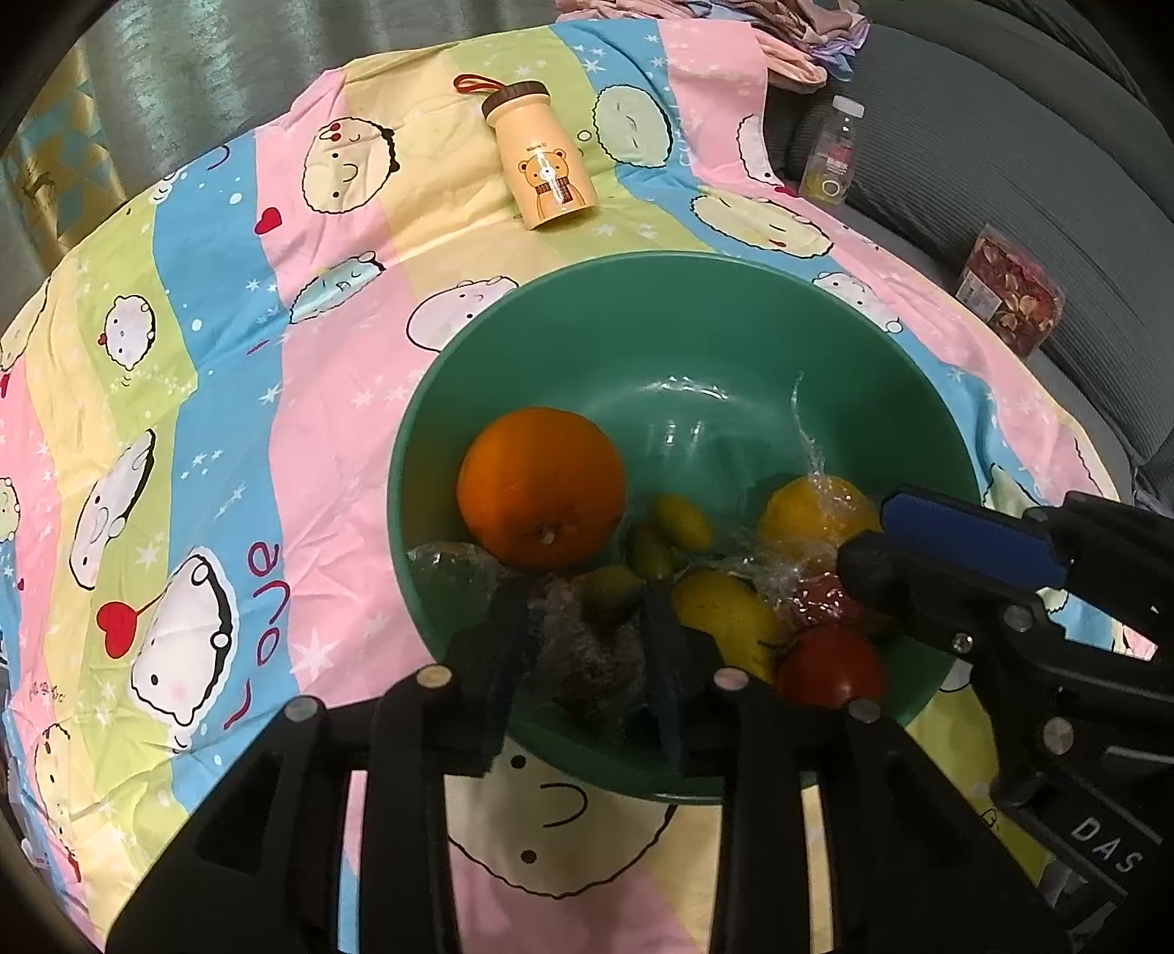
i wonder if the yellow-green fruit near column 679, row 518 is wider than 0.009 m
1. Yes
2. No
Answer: 1.
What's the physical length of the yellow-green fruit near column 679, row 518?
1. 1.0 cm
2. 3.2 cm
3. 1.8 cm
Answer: 2.
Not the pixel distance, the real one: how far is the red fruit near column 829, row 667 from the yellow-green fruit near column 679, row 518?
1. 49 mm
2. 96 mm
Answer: 2.
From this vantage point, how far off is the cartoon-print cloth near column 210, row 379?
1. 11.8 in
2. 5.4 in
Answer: 1.
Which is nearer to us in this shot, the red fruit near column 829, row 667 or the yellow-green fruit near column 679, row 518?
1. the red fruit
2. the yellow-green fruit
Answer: 1.
